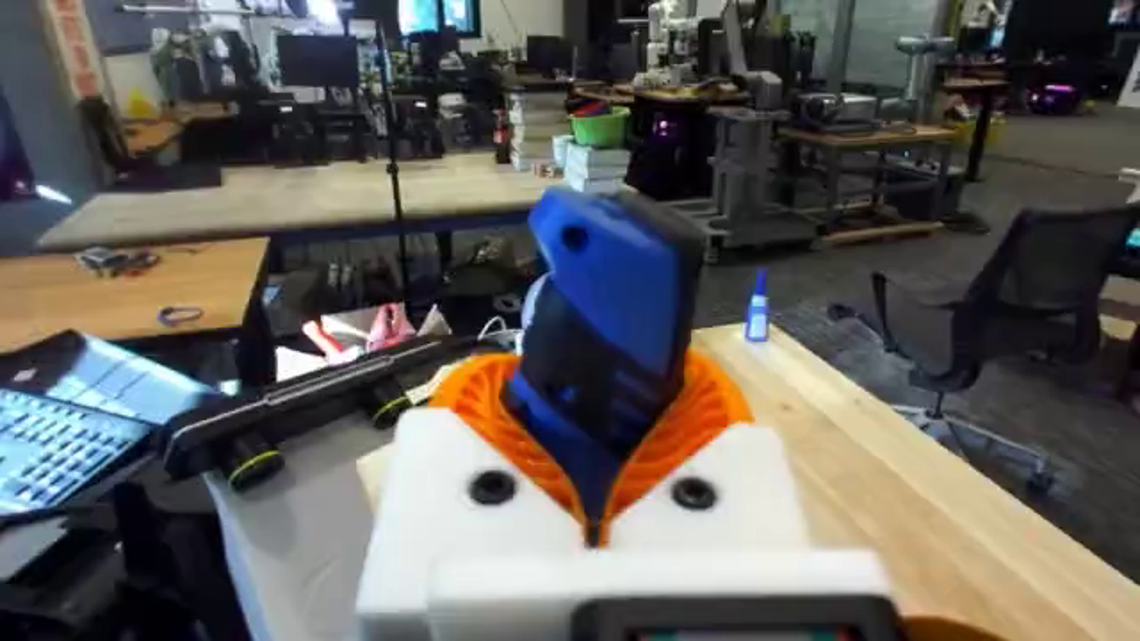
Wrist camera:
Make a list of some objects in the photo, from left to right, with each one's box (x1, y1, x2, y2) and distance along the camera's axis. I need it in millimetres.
black computer monitor: [276, 34, 360, 87], 4843 mm
white box stack: [508, 91, 572, 171], 2496 mm
black computer monitor: [527, 36, 574, 75], 4620 mm
green basket: [572, 107, 629, 148], 2306 mm
metal utility cart: [672, 107, 816, 264], 3841 mm
blue glue bottle: [745, 269, 770, 344], 995 mm
black mesh office chair: [828, 205, 1140, 493], 1637 mm
black computer monitor: [958, 27, 992, 53], 5175 mm

